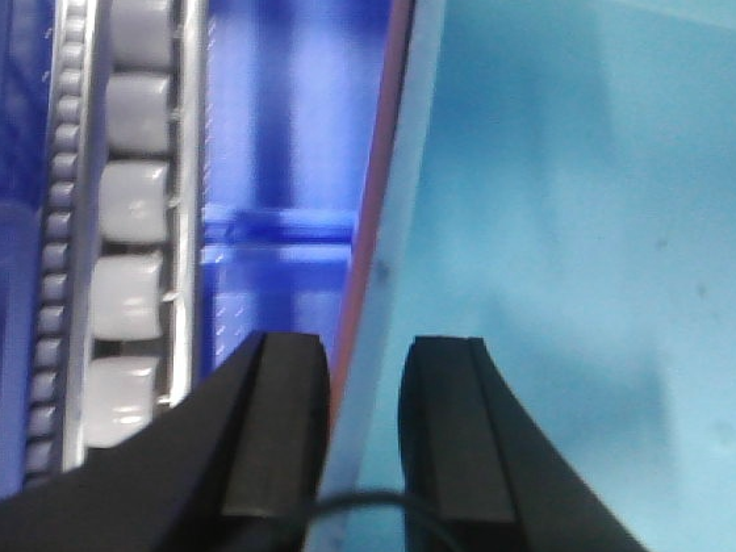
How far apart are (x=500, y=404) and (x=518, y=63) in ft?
0.558

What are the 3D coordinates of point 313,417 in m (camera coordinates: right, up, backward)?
(-0.008, -0.021, -0.099)

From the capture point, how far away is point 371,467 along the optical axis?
0.753 feet

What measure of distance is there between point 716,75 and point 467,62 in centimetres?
9.2

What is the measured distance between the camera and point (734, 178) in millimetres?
232

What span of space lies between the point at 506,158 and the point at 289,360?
0.140 m

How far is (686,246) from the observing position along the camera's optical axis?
0.219 meters

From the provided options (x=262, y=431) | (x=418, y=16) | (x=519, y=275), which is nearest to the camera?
(x=262, y=431)

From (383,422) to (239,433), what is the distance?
0.499 ft

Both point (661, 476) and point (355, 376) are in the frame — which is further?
point (661, 476)

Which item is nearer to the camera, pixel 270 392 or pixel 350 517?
pixel 270 392

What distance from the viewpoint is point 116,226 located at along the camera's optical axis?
0.289 meters

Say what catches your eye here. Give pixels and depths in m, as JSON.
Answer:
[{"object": "blue box", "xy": [584, 220], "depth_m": 0.207}]

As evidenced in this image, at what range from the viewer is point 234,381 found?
99mm

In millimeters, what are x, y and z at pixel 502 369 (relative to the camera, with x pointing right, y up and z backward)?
(46, -32, -225)

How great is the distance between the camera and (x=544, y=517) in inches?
2.90

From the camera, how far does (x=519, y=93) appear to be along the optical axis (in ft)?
0.750

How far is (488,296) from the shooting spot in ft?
0.689
